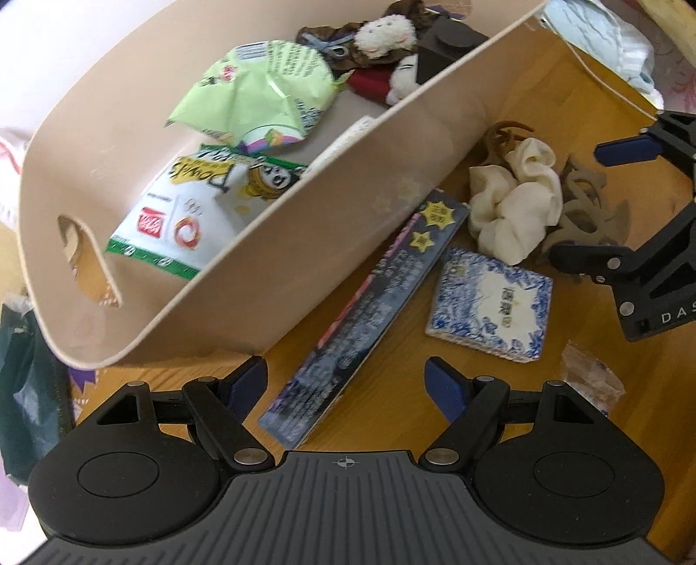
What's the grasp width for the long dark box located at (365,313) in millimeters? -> about 24 millimeters
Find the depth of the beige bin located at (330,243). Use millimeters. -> about 119 millimeters
